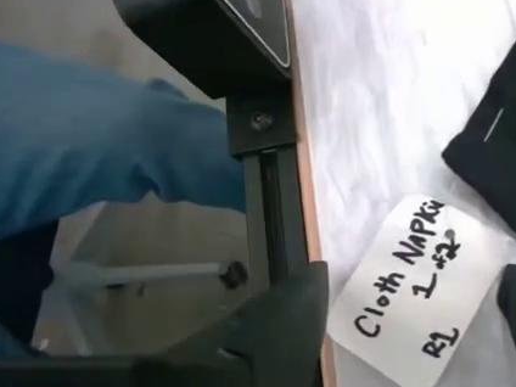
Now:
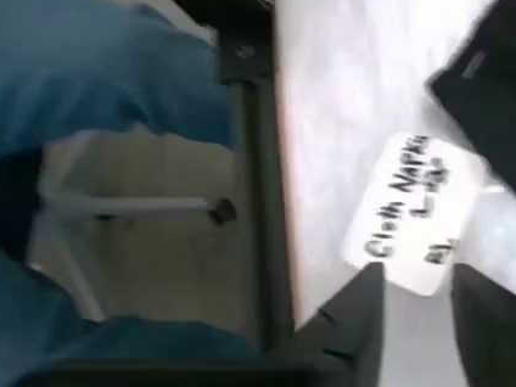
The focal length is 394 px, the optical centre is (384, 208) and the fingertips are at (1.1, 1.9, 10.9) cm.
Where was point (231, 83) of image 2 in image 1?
[246, 156]
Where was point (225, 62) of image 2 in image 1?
[239, 135]
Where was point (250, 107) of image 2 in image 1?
[267, 180]
